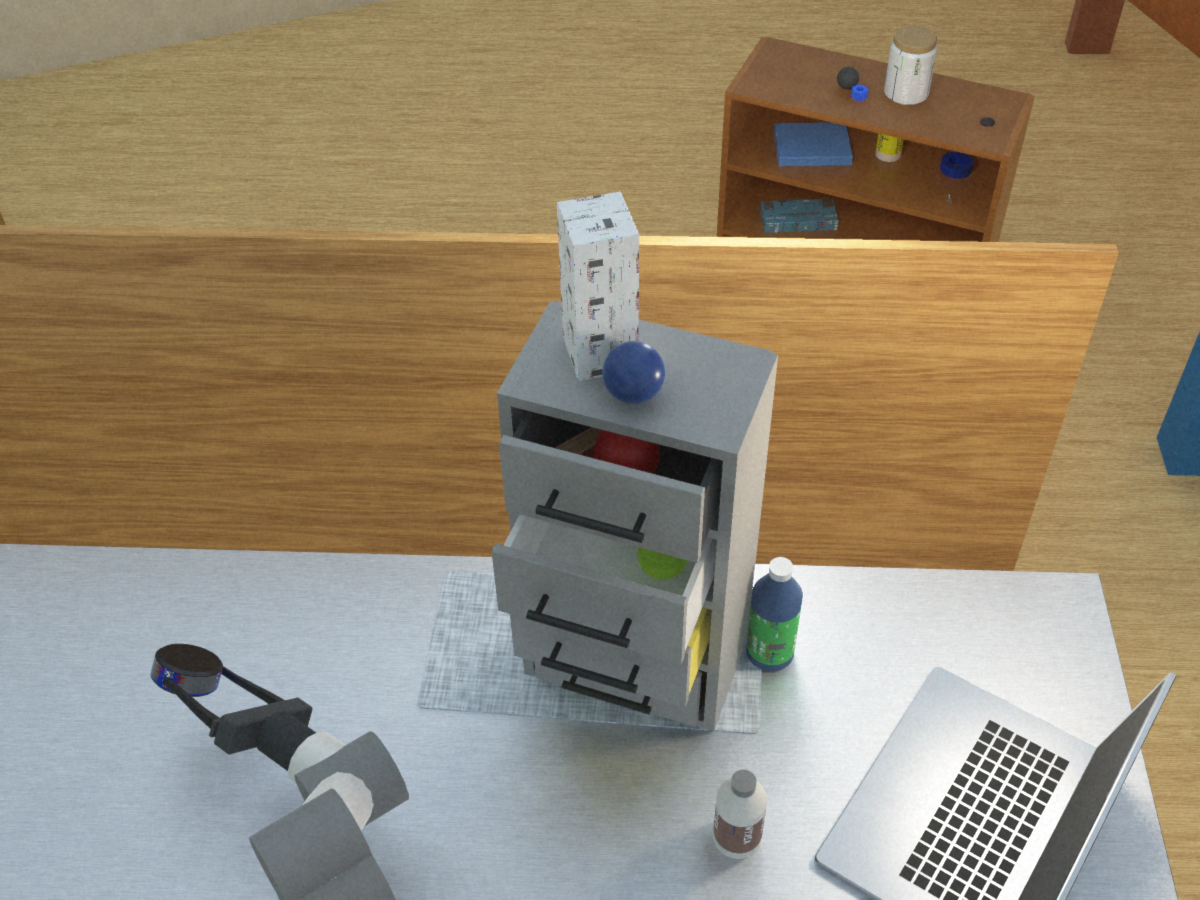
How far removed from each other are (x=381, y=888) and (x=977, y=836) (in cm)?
74.2

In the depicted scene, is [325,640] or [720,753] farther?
[325,640]

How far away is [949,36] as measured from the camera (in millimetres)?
4111

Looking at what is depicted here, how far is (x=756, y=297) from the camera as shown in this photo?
2.10 m

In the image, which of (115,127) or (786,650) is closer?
(786,650)

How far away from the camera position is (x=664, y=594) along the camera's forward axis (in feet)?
4.98

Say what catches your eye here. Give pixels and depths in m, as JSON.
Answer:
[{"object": "laptop", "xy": [980, 799], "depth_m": 1.770}, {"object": "bottle", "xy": [739, 815], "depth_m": 1.662}]

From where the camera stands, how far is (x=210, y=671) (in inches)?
69.22

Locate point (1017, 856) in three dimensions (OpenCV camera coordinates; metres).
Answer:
(0.510, 0.497, 1.717)

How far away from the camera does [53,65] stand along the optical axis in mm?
4056

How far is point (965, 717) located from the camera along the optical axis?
1.85m

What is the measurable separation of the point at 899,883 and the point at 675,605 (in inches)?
19.27

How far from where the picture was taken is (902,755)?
1.81 meters

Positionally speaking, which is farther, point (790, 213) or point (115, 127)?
point (115, 127)

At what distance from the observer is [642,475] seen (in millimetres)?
1458

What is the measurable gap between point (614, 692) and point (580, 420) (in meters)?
0.49

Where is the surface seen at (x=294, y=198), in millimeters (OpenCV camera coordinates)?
(-791, -651, 3636)

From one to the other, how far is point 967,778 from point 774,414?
2.318ft
